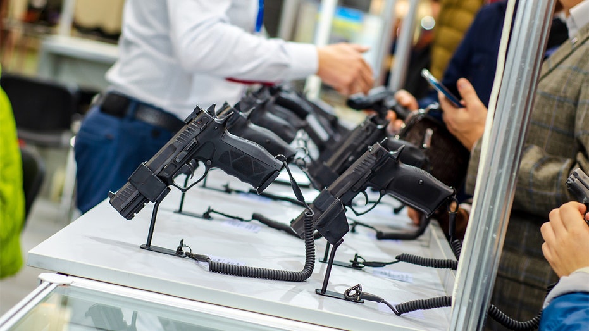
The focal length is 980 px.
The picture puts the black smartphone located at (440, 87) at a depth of 1.7 m.
